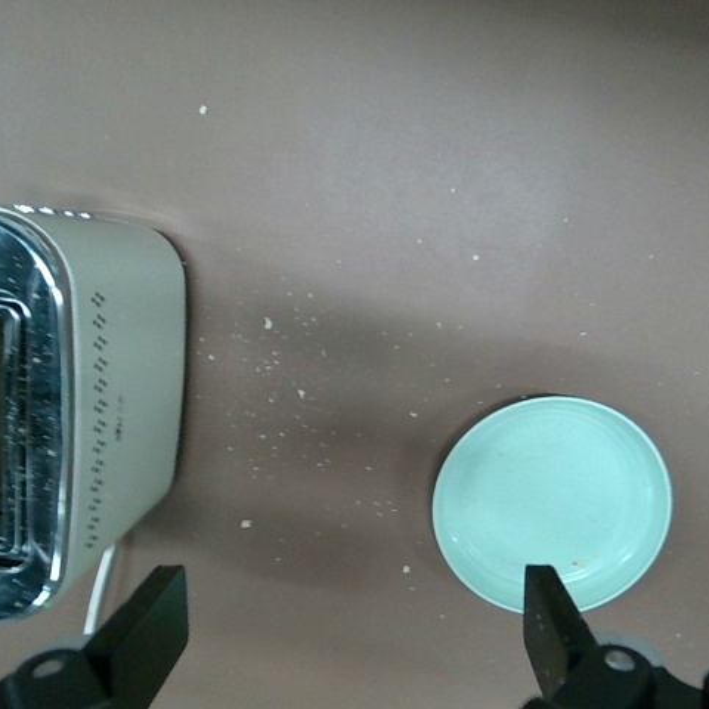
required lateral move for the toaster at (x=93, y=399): left
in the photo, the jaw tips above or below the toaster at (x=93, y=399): below
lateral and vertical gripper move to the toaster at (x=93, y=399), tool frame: left 17.0 cm / up 2.3 cm
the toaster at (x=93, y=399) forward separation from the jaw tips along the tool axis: 17.9 cm
